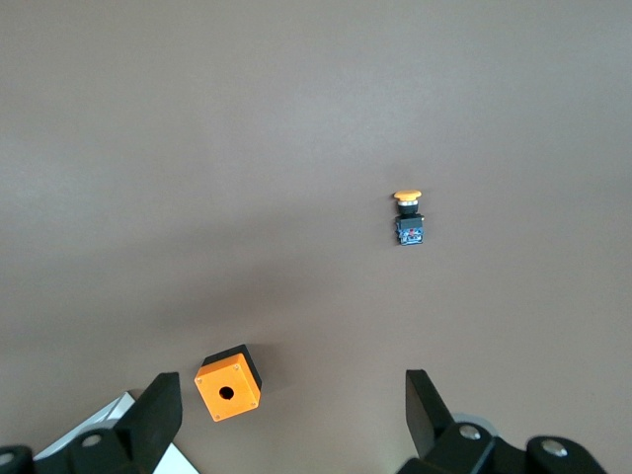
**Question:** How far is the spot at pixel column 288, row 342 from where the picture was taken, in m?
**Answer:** 0.618 meters

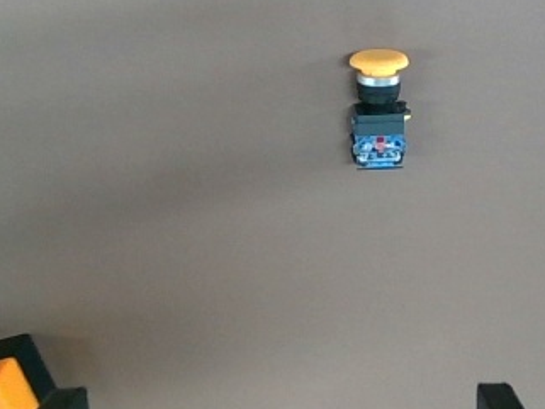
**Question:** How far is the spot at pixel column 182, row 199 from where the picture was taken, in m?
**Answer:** 0.492 meters

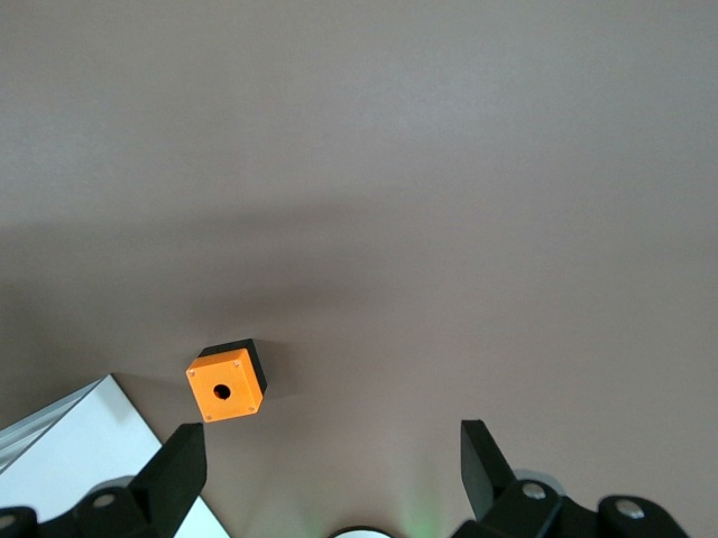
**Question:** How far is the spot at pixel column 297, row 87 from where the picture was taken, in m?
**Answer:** 0.504 meters

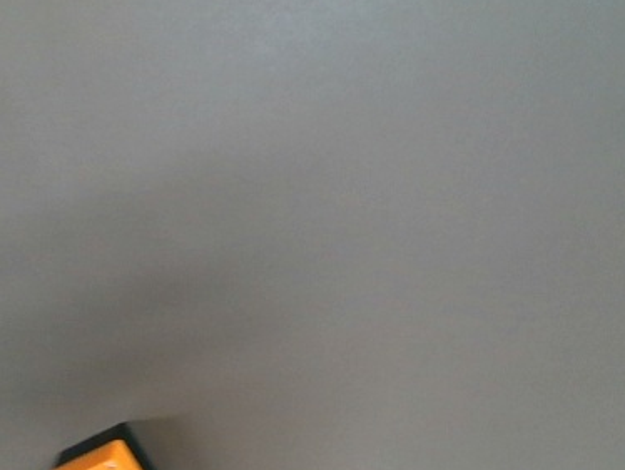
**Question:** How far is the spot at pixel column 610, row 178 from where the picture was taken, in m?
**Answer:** 0.567 meters

